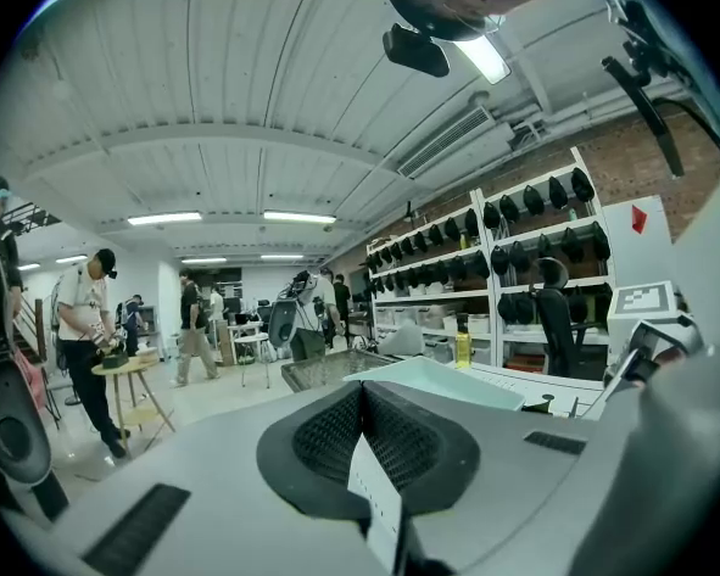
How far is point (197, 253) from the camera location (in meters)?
3.97

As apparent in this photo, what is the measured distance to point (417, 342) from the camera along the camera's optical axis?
148.9 centimetres

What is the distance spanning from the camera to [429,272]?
2.16 m

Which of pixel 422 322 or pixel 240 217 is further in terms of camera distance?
pixel 240 217

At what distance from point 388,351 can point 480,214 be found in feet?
5.26

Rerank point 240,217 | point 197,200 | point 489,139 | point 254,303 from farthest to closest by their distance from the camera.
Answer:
point 254,303 > point 240,217 > point 197,200 > point 489,139

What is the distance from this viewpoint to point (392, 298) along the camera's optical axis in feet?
9.39

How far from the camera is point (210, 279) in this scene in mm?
4334

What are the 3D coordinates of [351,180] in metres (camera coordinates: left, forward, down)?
(0.136, 2.759, -1.755)

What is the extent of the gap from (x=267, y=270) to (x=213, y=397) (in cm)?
365.2

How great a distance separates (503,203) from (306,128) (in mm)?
2169

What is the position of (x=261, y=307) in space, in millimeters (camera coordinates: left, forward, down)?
(2454, 4228, 482)

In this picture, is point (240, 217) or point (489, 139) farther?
point (240, 217)

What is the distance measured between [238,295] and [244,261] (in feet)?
3.19

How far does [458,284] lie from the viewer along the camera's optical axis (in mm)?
2333

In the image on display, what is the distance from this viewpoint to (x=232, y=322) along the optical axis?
340.5 cm

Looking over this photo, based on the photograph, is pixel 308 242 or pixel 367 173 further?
pixel 308 242

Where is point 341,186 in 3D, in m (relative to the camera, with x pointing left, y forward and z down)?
(0.309, 2.908, -1.732)

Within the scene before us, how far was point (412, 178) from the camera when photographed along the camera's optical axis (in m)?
2.37

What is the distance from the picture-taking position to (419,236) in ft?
7.33

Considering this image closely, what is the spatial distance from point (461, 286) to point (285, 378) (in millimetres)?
2303

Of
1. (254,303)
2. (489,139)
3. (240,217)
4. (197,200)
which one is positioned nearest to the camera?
(489,139)

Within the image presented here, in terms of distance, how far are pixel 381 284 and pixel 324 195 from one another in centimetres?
191.5
